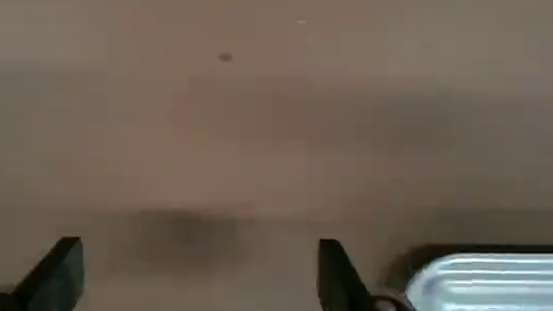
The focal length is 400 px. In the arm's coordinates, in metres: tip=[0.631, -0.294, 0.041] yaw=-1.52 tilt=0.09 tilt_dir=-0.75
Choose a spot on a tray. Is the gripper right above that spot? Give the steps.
Tray: at (493, 296)
Spot straight below the gripper: (203, 212)
Offset right in the picture: about 0.148 m
Offset up in the picture: about -0.047 m
Picture right, in the arm's axes = (cos(yaw), sin(yaw)) = (cos(-1.52), sin(-1.52)) = (0.051, -0.999)
Picture up, in the arm's axes = (-sin(yaw), cos(yaw)) = (0.999, 0.051)
Move = offset right * picture right + offset up * picture up = 0.148 * (0.051, -0.999) + (-0.047) * (0.999, 0.051) = (-0.039, -0.150) m
Goal = tip + move = (0.631, -0.294) + (-0.039, -0.150) = (0.592, -0.444) m
Length of the move = sqrt((-0.039)^2 + (-0.150)^2) = 0.155 m
Lined up (within 0.02 m)? 0.155 >= 0.02, so no
